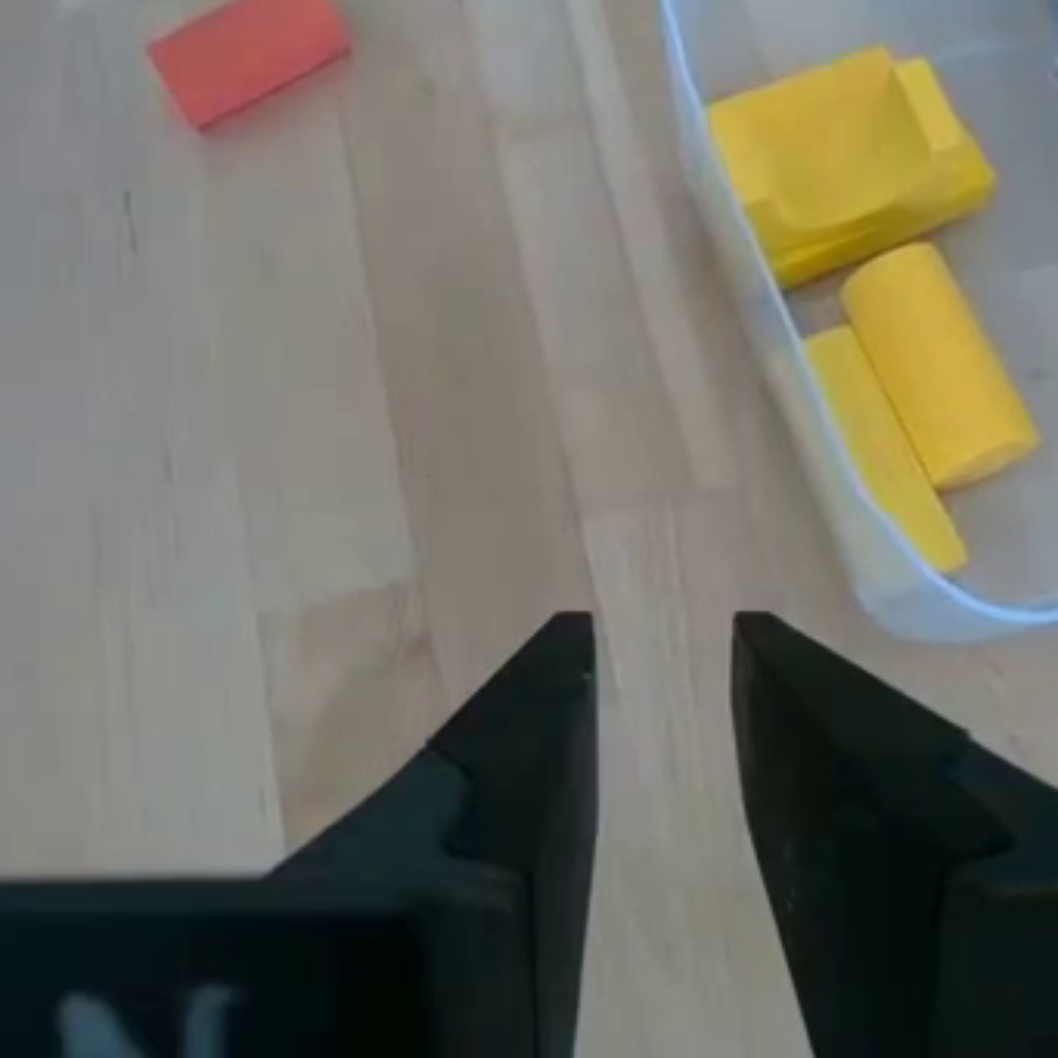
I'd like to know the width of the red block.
0.033 m

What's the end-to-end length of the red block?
0.062 m

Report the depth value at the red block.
0.331 m

